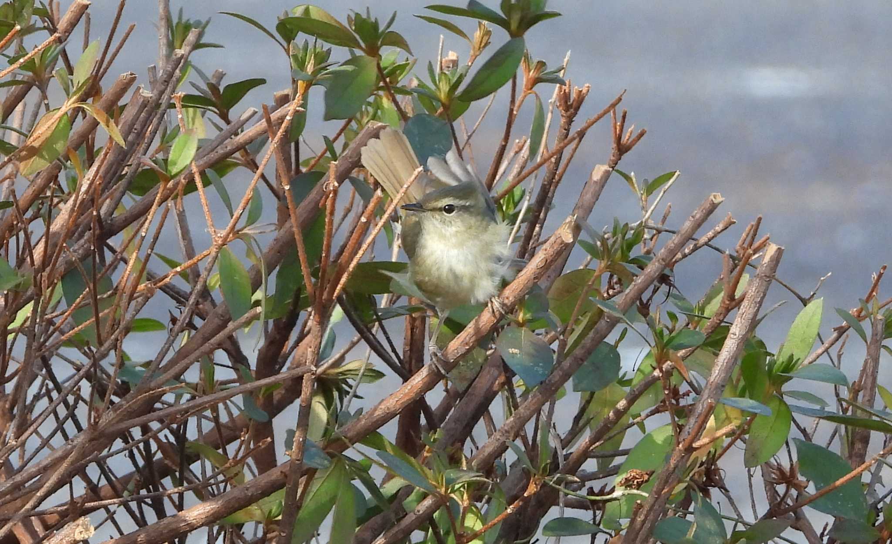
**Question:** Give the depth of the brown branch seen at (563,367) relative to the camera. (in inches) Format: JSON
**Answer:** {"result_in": 25.4}

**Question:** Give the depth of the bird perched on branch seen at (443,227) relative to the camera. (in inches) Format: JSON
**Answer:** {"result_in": 30.9}

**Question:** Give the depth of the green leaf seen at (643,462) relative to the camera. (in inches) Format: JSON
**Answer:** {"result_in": 25.3}

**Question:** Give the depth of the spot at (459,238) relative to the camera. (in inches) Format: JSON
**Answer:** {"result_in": 30.5}

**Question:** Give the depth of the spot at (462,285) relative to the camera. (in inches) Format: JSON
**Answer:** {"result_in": 29.5}

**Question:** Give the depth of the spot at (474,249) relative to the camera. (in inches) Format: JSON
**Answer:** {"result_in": 30.2}

